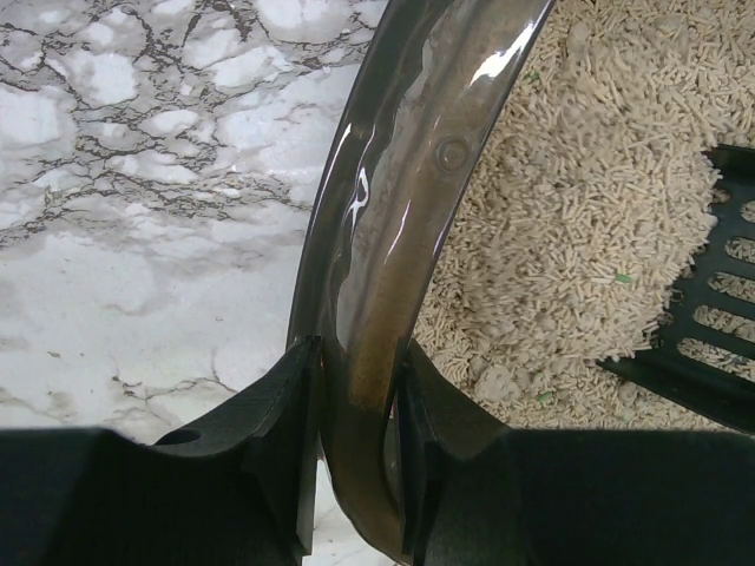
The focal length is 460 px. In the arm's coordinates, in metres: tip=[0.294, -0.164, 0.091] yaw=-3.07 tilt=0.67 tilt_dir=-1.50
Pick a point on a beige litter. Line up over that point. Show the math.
Beige litter: pixel (583, 217)
Where the gripper would land: (360, 347)
Gap right in the picture: about 0.094 m
Gap up in the picture: about 0.038 m
Picture right, in the arm's axes = (cos(yaw), sin(yaw)) = (cos(-3.07), sin(-3.07)) = (-0.997, -0.072)
Picture up, in the arm's axes = (-sin(yaw), cos(yaw)) = (0.072, -0.997)
Move = gap right * picture right + gap up * picture up = 0.094 * (-0.997, -0.072) + 0.038 * (0.072, -0.997) = (-0.091, -0.045) m
New position = tip + move = (0.294, -0.164) + (-0.091, -0.045) = (0.203, -0.209) m
Length of the move = sqrt((-0.091)^2 + (-0.045)^2) = 0.102 m
Lined up before moving (within 0.02 m)? 0.102 >= 0.02, so no
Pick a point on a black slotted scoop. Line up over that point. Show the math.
Black slotted scoop: pixel (716, 394)
Where the gripper would land: (360, 347)
Gap right in the picture: about 0.155 m
Gap up in the picture: about -0.038 m
Picture right, in the arm's axes = (cos(yaw), sin(yaw)) = (cos(-3.07), sin(-3.07)) = (-0.997, -0.072)
Picture up, in the arm's axes = (-sin(yaw), cos(yaw)) = (0.072, -0.997)
Move = gap right * picture right + gap up * picture up = 0.155 * (-0.997, -0.072) + (-0.038) * (0.072, -0.997) = (-0.157, 0.027) m
New position = tip + move = (0.294, -0.164) + (-0.157, 0.027) = (0.137, -0.137) m
Length of the move = sqrt((-0.157)^2 + 0.027^2) = 0.159 m
Lined up before moving (within 0.02 m)? 0.159 >= 0.02, so no
